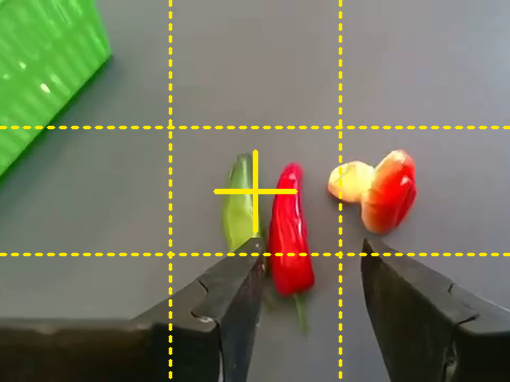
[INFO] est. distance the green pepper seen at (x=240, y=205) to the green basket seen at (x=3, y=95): 10.6 centimetres
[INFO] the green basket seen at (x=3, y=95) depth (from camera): 14.5 centimetres
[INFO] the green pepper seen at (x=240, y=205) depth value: 13.0 centimetres
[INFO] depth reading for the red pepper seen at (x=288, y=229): 12.0 centimetres
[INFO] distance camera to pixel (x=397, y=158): 11.3 centimetres
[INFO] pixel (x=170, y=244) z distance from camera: 13.9 centimetres
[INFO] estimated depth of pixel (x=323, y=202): 13.6 centimetres
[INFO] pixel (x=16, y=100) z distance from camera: 15.1 centimetres
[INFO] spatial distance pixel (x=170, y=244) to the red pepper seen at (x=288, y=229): 4.9 centimetres
